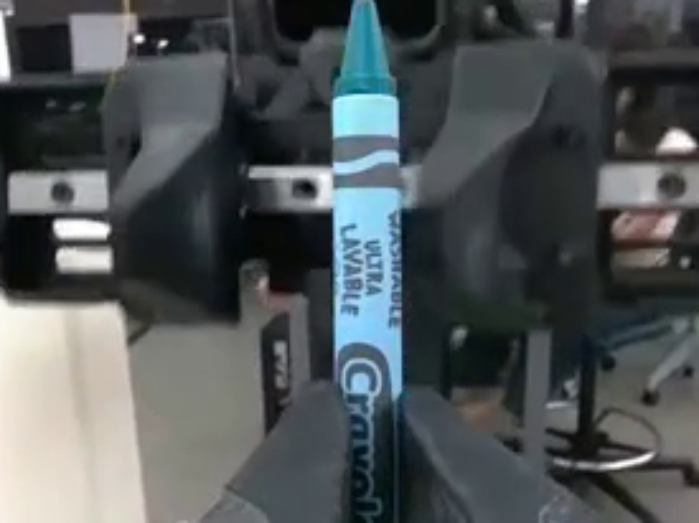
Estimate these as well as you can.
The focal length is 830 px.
Could you check if the teal crayon at pixel (364, 331) is closer to the camera than 0.047m?
=> No.
Could you check if the spot at (405, 397) is closer to the camera than 0.2m?
=> Yes.
Could you check if the spot at (385, 173) is closer to the camera than 0.2m?
=> Yes.
